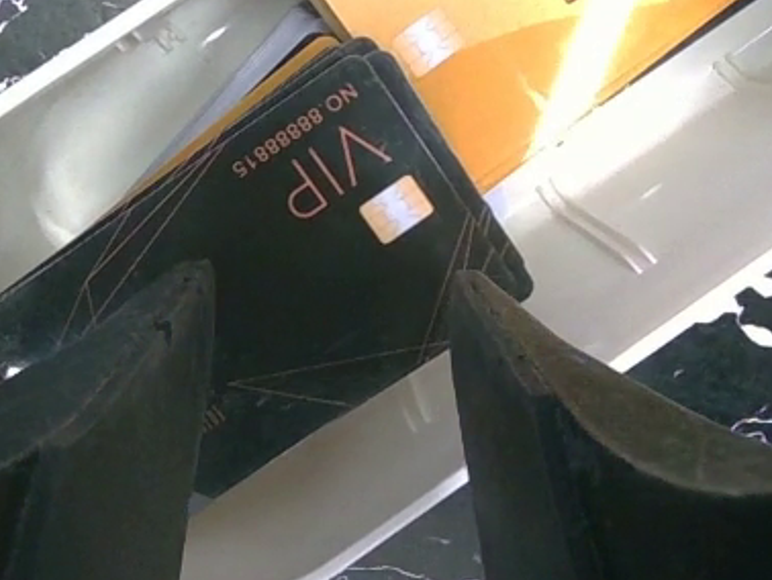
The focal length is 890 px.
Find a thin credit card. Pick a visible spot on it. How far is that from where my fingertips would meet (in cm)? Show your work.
Where the fingertips would meet: at (325, 287), depth ≈ 14.9 cm
Thin credit card: at (315, 205), depth ≈ 15.3 cm
Ahead = object depth - fingertip depth = 15.3 - 14.9 = 0.4 cm
Right of the fingertips ≈ -0.2 cm
Down from the fingertips ≈ -1.4 cm
Distance = sqrt(ahead^2 + right^2 + down^2) = sqrt(0.4^2 + (-0.2)^2 + (-1.4)^2) = 1.5 cm
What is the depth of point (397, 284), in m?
0.158
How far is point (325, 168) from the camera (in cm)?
15.2
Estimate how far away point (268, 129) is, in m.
0.150
